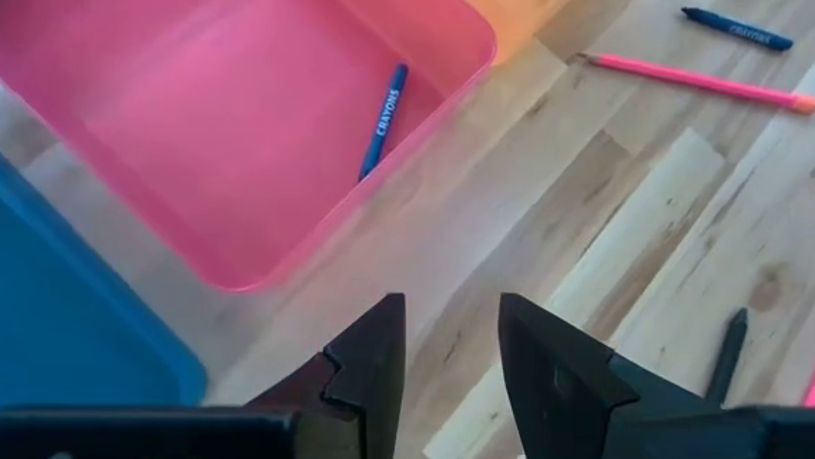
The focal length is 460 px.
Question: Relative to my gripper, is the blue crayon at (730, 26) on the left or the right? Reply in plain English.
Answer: With the gripper as reference, the blue crayon at (730, 26) sits to the right.

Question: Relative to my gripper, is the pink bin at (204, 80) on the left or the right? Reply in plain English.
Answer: With the gripper as reference, the pink bin at (204, 80) sits to the left.

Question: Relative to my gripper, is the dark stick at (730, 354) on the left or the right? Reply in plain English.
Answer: With the gripper as reference, the dark stick at (730, 354) sits to the right.

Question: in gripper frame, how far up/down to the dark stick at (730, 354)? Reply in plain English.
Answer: In the end effector's frame, the vertical correction needed to align with the dark stick at (730, 354) is 10.9 cm down.

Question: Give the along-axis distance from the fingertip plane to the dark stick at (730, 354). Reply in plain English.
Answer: Along the gripper's pointing direction, the dark stick at (730, 354) lies ahead of the fingertips by 14.5 cm.

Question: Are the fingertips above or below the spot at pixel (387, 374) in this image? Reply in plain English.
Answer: The fingertips appear above the spot at pixel (387, 374) in the image.

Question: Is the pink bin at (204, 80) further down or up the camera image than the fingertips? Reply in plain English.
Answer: The pink bin at (204, 80) is further up in the camera image.

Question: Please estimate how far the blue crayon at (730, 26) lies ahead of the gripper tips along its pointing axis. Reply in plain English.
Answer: The remaining forward travel before the fingers are even with the blue crayon at (730, 26) is 27.4 cm.

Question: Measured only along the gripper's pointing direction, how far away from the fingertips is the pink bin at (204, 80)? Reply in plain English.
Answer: In the gripper's forward direction, the gap from the tips to the pink bin at (204, 80) measures 19.5 cm.

